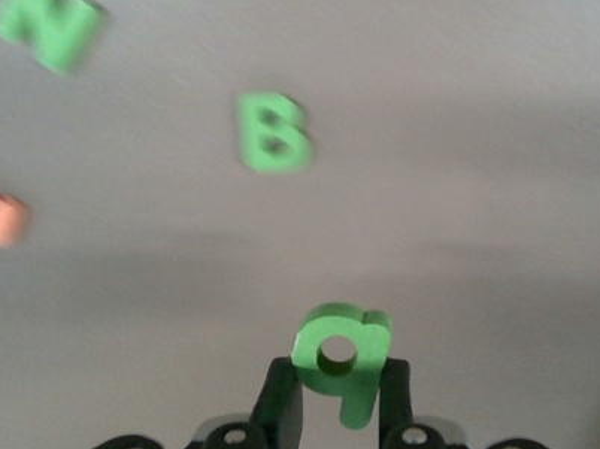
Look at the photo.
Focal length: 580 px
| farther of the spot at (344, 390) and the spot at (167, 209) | the spot at (167, 209) |
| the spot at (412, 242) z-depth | 259 mm |
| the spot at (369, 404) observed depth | 159 mm |
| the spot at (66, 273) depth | 276 mm |
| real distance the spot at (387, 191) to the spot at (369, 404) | 116 mm |
